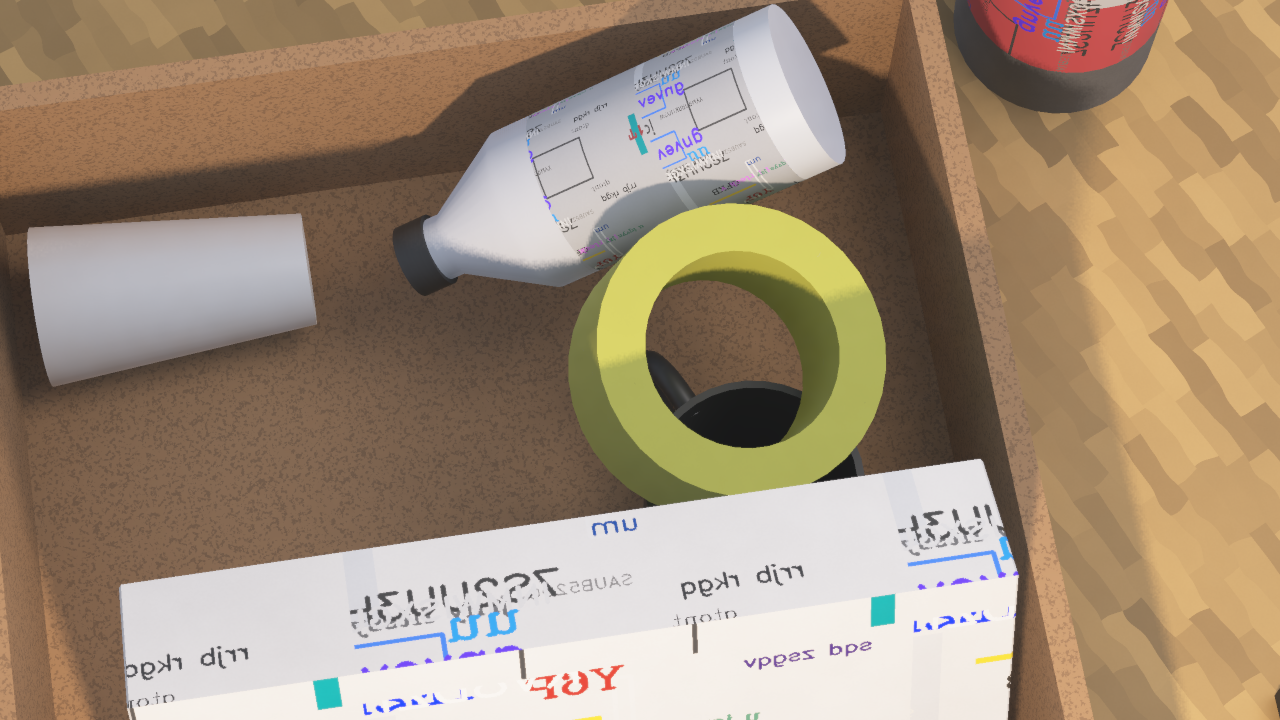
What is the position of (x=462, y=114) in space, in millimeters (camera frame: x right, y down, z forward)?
(-73, -102, 1360)

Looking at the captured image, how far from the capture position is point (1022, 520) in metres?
1.235

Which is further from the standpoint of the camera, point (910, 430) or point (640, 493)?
point (910, 430)

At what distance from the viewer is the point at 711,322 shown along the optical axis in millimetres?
1388

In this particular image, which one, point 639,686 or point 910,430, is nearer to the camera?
point 639,686

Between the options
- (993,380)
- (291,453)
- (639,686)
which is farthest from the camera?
(291,453)

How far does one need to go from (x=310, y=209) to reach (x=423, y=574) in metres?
0.317

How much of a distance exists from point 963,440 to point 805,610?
0.244 metres

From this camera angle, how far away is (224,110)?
52.01 inches

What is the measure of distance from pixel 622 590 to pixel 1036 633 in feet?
0.650

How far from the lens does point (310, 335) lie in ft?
4.537

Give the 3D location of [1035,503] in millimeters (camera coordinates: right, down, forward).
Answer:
(149, 54, 1238)

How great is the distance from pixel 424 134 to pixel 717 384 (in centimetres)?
16.1

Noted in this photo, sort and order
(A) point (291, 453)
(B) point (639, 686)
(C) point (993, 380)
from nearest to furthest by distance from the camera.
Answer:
(B) point (639, 686), (C) point (993, 380), (A) point (291, 453)

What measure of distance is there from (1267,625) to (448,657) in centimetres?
40.5

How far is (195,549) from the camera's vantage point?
53.07 inches

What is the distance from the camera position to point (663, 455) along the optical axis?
47.99 inches

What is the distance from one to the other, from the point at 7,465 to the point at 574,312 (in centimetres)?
25.0

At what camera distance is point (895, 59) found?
53.84 inches

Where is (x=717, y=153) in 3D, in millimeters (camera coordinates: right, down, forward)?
(30, -79, 1252)

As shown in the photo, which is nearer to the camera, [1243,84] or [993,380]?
[993,380]

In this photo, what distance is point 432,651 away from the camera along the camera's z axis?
1103mm

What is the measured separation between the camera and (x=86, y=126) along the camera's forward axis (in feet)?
4.312
